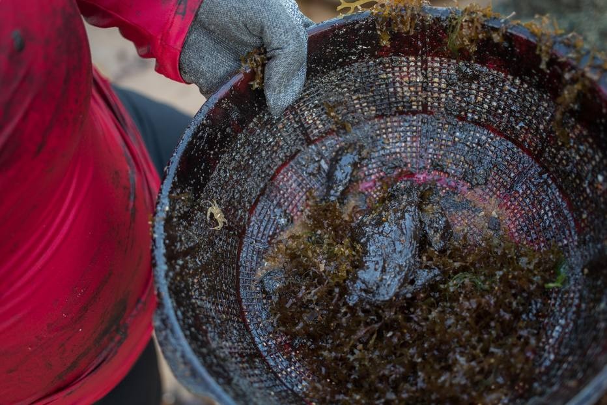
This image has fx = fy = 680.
The seaweed clump @ (415, 327) to the spot at pixel (417, 248), how far?
(A) 4.4 centimeters
(B) 2.9 centimeters
(C) 6.7 centimeters
Answer: C
Say whether the seaweed clump @ (415, 327) is located less than 84 centimeters from the camera that shot this.
(A) Yes
(B) No
Answer: A
What's the camera depth reading for the spot at pixel (417, 248)?
(A) 23.0 centimeters
(B) 54.6 centimeters
(C) 15.0 centimeters
(D) 35.5 centimeters
Answer: B
the depth at the spot at pixel (323, 257)?
(A) 110.5 centimeters
(B) 222.4 centimeters
(C) 54.9 centimeters
Answer: C
